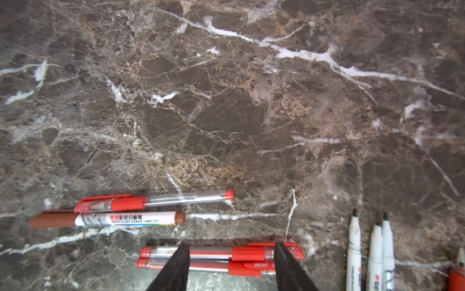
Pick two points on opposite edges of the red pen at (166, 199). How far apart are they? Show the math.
True size ~ 14.7 cm
Edges: (76, 205), (233, 195)
Apparent size = sqrt((233 - 76)**2 + (205 - 195)**2) = 157 px
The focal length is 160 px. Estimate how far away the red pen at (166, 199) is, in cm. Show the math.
Depth = focal length * true size / apparent size = 160 * 14.7 / 157 = 15.0 cm
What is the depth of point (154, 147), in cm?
16.4
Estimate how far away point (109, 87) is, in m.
0.170
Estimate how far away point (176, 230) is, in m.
0.158
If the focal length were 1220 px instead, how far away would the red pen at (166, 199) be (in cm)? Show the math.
Depth = focal length * true size / apparent size = 1220 * 14.7 / 157 = 114.2 cm
